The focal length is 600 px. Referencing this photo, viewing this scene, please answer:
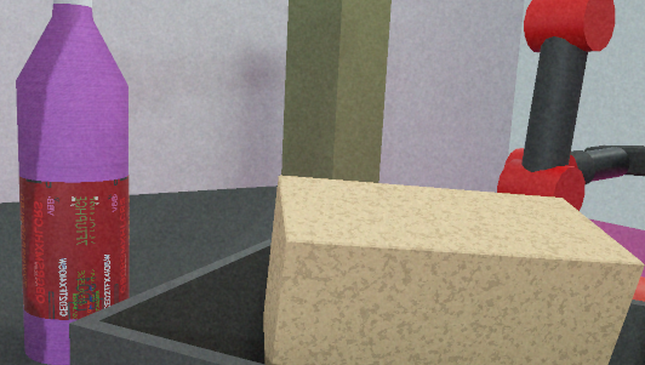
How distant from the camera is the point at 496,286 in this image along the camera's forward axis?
0.864 feet

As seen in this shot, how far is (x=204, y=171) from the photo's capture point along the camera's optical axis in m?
2.927

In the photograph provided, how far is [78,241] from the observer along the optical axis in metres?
0.481

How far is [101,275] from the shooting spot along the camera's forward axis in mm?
496

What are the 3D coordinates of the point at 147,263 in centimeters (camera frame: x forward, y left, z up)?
(78.6, 23.2, -10.8)

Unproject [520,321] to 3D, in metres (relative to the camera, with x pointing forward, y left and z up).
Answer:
(0.272, -0.090, -0.063)

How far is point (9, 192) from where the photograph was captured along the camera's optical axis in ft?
7.552

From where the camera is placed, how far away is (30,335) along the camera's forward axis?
49.7 cm

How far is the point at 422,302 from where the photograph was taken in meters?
0.262

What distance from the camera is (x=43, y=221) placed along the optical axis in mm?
475

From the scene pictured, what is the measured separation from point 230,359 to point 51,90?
303mm

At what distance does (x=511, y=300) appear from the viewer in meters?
0.267

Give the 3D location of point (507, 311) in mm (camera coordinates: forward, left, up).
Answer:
(269, -83, -58)
